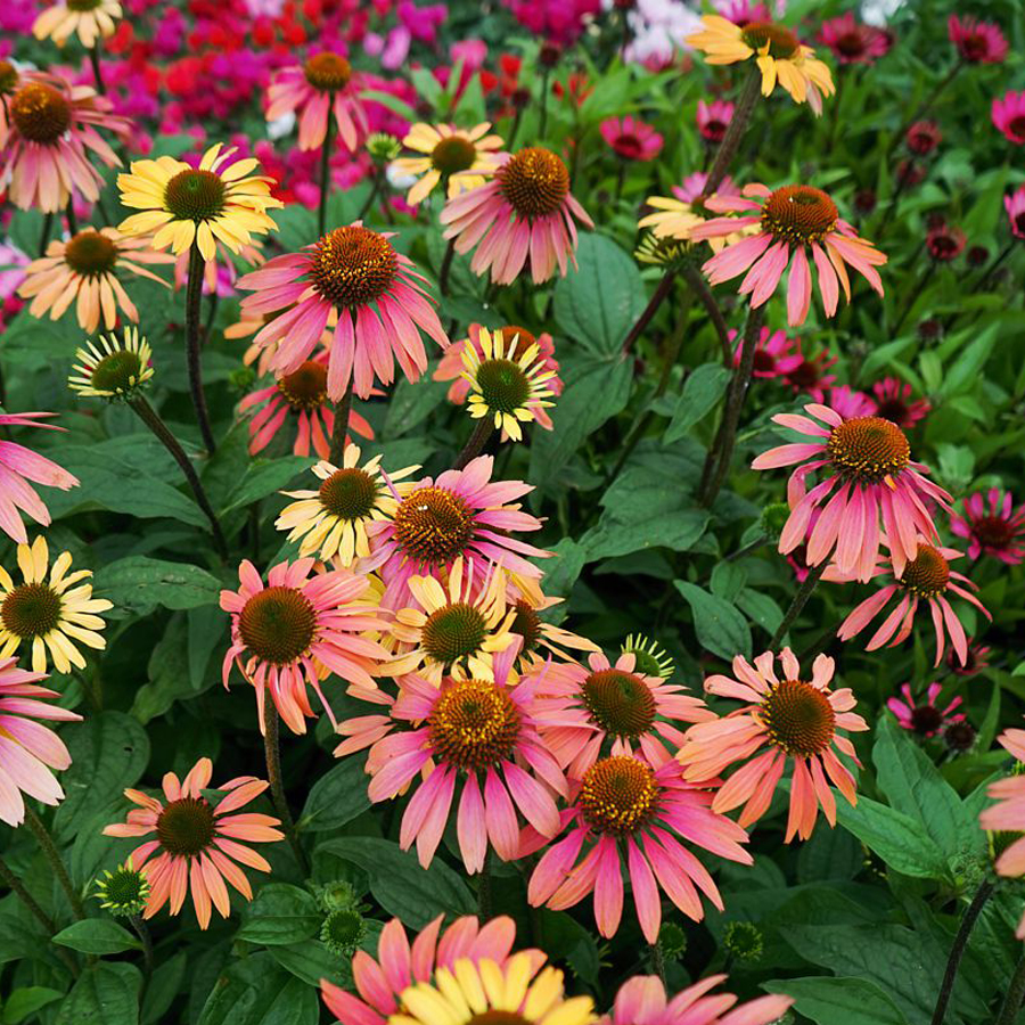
> distance from camera to the green leaf near column 404, row 880 in cm? Leave out the unit.
59.4
> What's the distance from my viewpoint to the flower center disc near column 473, row 724 in cm? Leave out the unit.
52.6
> is the flower stem near column 195, row 345 behind the salmon pink flower near column 634, row 837 depth-wise
Write 1 for yes and 0 for no.
1
> What depth does the camera see the pink coneflower near column 462, row 757 at in cm? Leave out the unit.
53.1
